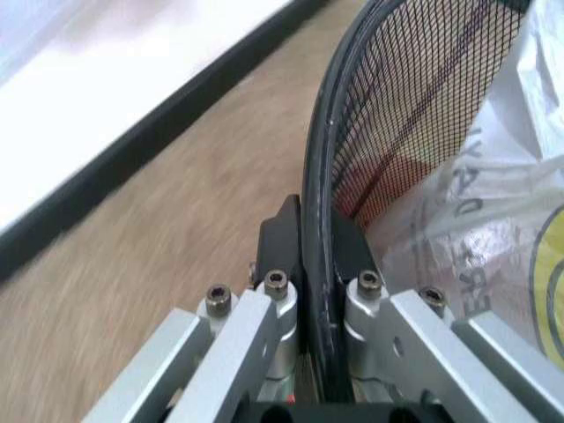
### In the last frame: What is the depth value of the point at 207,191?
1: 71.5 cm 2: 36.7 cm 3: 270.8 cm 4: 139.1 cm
2

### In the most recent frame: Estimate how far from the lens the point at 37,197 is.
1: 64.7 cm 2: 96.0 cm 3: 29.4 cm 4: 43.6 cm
3

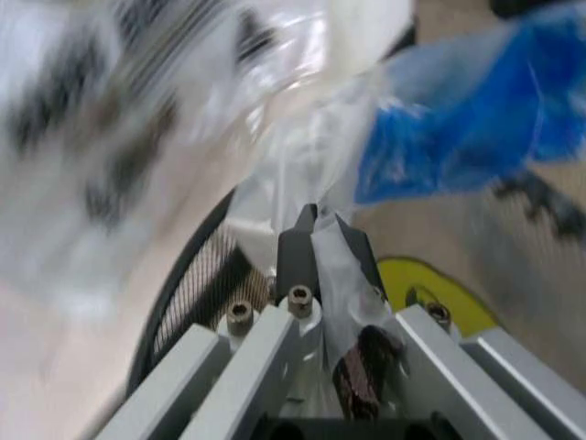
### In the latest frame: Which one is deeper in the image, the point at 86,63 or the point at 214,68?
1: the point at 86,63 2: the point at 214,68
2

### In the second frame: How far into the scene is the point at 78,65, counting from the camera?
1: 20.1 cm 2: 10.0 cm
1

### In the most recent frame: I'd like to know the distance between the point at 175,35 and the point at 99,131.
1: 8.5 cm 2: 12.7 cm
1

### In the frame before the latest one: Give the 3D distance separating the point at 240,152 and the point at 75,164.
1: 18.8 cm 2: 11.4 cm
1

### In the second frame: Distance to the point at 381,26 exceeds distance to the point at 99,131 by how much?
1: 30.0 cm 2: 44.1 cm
1

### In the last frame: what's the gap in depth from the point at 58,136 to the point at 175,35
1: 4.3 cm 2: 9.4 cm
1

